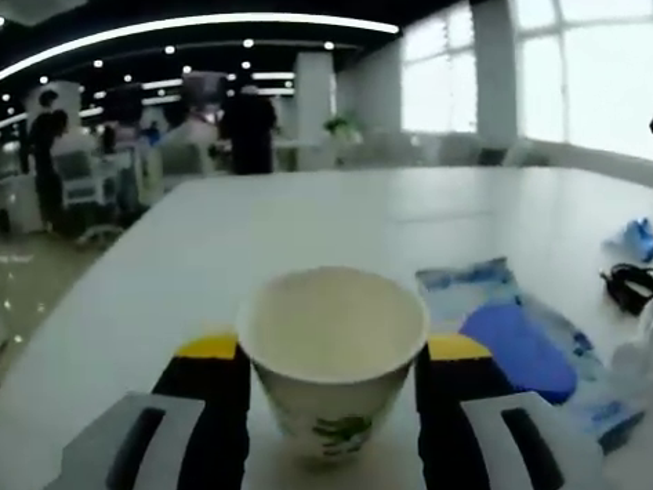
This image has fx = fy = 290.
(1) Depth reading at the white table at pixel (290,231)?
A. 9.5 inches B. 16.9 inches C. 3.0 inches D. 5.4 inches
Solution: B
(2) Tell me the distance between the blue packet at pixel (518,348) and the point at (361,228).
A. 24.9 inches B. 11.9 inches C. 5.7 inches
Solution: B
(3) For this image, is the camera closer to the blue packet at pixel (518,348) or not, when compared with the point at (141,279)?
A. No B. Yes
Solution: B
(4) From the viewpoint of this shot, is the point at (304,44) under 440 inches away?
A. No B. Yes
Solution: B
